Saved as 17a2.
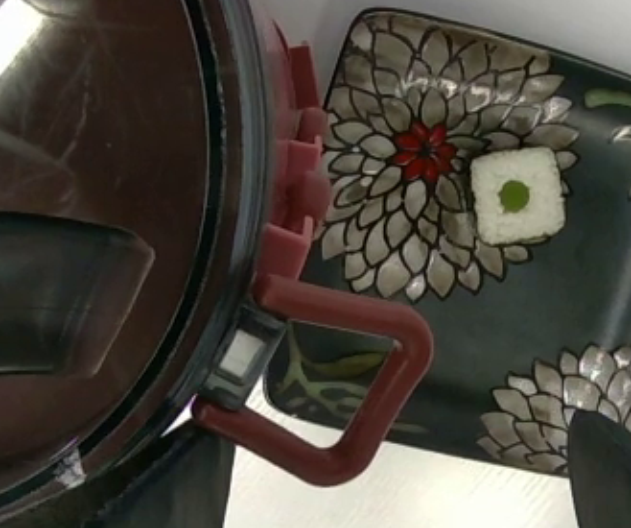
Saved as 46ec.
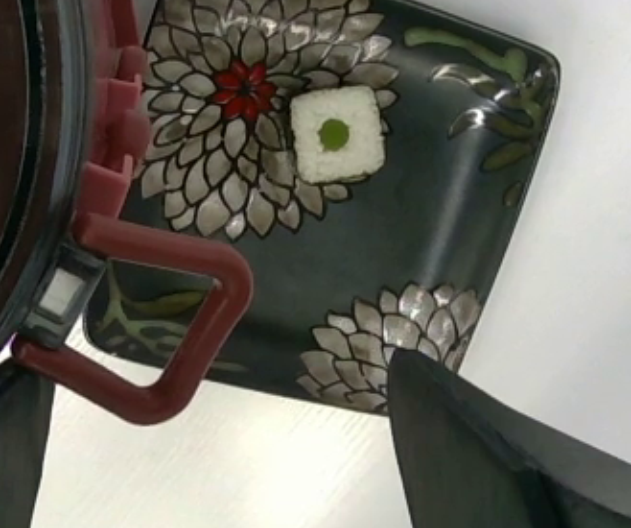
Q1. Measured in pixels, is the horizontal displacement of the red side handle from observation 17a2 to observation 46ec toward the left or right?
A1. left

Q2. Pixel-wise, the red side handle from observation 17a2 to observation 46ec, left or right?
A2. left

